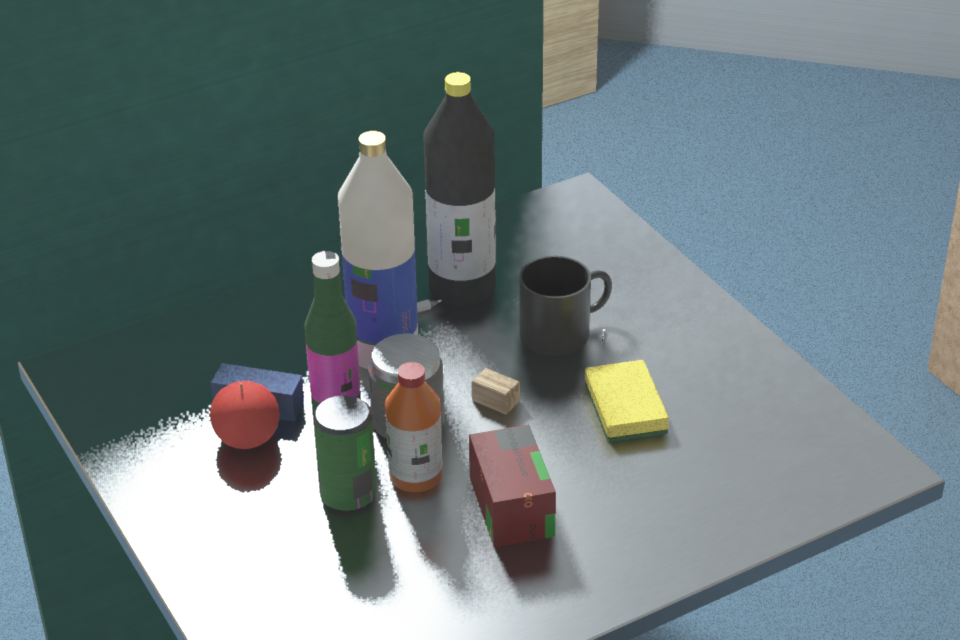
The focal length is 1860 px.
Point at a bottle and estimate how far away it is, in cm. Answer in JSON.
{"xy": [330, 336], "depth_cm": 212.7}
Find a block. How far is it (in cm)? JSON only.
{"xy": [495, 391], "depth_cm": 222.0}
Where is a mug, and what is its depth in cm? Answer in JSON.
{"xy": [557, 304], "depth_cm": 227.4}
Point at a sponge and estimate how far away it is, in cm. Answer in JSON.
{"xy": [626, 401], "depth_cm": 221.2}
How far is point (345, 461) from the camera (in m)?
2.052
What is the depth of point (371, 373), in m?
2.161
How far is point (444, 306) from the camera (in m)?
2.406
